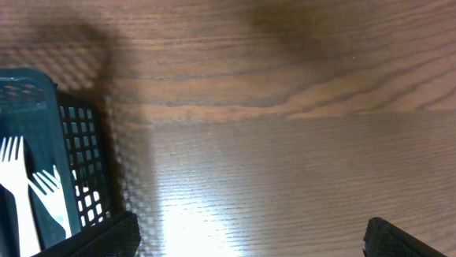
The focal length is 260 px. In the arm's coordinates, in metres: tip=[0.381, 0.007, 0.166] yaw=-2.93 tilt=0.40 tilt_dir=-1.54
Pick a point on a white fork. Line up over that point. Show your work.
White fork: pixel (12, 170)
Where the gripper would land: (237, 168)
Error right in the image ≈ -0.217 m
Error up in the image ≈ 0.000 m
Image right, in the arm's axes = (cos(yaw), sin(yaw)) = (cos(-2.93), sin(-2.93)) = (-0.978, -0.210)
Image up, in the arm's axes = (-sin(yaw), cos(yaw)) = (0.210, -0.978)
Move = error right × image right + error up × image up = -0.217 × (-0.978, -0.210) + 0.000 × (0.210, -0.978) = (0.212, 0.046) m
Target = tip + move = (0.381, 0.007) + (0.212, 0.046) = (0.593, 0.053) m
Distance to move = √(0.212² + 0.046²) = 0.217 m
Lined up already (within 0.02 m)? 0.217 ≥ 0.02, so no
